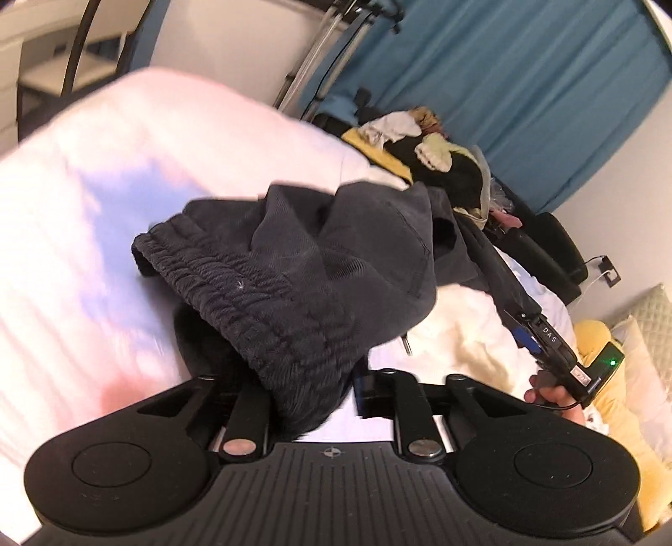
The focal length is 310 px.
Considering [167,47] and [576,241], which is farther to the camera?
[576,241]

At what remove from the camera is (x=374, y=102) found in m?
1.43

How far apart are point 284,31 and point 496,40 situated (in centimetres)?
108.4

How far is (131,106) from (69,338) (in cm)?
45.0

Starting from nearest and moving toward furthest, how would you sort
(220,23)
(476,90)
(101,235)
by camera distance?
(101,235)
(220,23)
(476,90)

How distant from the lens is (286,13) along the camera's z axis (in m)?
1.12

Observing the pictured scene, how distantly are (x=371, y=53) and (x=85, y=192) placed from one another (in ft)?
4.80

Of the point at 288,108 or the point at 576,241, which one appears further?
the point at 576,241

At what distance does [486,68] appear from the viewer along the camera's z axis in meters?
1.22

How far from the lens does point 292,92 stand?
4.017ft

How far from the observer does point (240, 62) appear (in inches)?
50.65

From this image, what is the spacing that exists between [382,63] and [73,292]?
5.210 feet

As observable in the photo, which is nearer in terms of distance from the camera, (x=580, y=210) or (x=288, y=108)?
(x=288, y=108)

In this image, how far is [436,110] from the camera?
56.45 inches

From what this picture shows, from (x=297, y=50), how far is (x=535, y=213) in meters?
1.81

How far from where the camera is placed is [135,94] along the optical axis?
17.50 inches

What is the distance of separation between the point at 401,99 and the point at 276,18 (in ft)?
2.54

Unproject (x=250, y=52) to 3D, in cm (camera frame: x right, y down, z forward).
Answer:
(-41.3, -116.3, 125.3)

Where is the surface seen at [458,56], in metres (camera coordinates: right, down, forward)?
(0.643, -1.138, 1.200)

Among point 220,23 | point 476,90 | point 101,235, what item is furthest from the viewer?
point 476,90

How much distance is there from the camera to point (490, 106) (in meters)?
1.37

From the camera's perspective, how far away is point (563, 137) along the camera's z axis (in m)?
1.40

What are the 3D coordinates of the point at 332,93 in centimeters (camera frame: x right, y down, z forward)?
(0.5, -94.6, 138.2)
